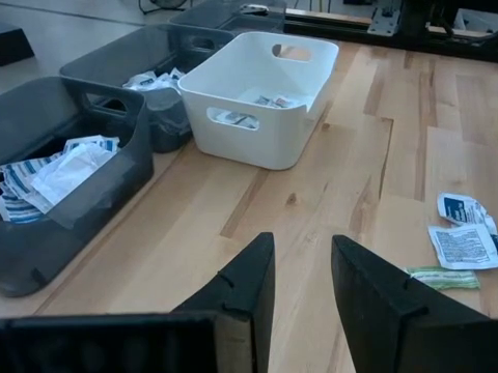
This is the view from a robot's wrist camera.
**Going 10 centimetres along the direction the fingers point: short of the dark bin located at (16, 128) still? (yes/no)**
yes

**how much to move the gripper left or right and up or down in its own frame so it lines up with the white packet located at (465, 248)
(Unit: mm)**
Aligning the claw with the white packet located at (465, 248) in the gripper frame takes 155 millimetres to the right and 92 millimetres down.

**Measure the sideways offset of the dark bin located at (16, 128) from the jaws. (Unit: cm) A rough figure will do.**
Roughly 27 centimetres to the left for the dark bin located at (16, 128).

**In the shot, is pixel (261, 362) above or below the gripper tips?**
Pixel (261, 362) appears below the gripper tips in the shot.

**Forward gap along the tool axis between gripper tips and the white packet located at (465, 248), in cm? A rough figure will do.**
I'd say 16 centimetres.

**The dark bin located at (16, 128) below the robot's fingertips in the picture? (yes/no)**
No.

